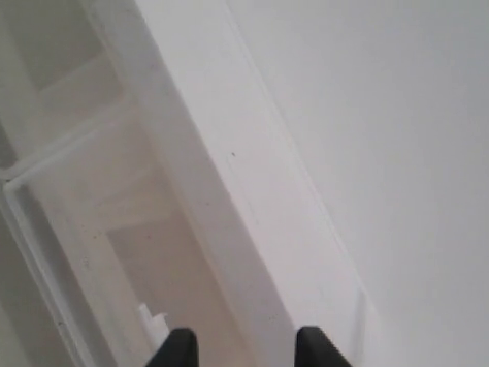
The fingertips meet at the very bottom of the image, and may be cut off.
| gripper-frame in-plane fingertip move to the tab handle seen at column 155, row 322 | Left: 3.9cm, then down: 4.0cm. |
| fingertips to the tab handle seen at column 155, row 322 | 10.1cm. |
